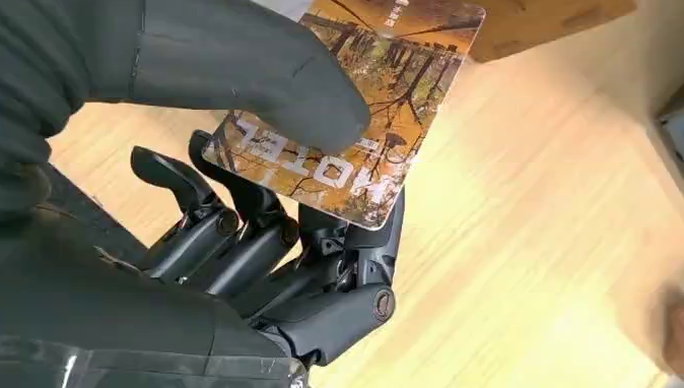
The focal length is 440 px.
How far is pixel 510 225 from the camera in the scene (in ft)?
1.15

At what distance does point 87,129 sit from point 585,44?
1.201 feet

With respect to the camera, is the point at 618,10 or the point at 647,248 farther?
the point at 647,248

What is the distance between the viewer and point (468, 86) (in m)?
0.32

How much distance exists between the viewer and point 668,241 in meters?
0.41

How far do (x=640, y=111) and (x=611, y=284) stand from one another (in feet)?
0.52

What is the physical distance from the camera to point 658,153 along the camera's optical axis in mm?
395

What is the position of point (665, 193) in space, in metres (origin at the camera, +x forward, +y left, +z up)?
(0.403, -0.306, 0.001)

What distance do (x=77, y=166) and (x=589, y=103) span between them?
1.235ft

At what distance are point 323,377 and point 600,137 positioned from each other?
0.988ft

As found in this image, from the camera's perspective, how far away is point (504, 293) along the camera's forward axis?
356 millimetres

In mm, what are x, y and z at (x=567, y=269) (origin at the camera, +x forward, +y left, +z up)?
(376, -197, -66)

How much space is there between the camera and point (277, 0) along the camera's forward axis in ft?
0.87

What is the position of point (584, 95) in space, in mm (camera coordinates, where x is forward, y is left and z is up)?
(358, -201, 81)

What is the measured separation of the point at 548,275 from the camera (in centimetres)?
37.0

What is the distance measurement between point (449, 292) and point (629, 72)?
248mm

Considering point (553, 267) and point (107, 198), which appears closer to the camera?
point (107, 198)

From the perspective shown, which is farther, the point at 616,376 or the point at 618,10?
the point at 616,376

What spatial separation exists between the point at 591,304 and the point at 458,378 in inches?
5.79

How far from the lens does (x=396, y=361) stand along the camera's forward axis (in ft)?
1.08

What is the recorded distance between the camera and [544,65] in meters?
0.34
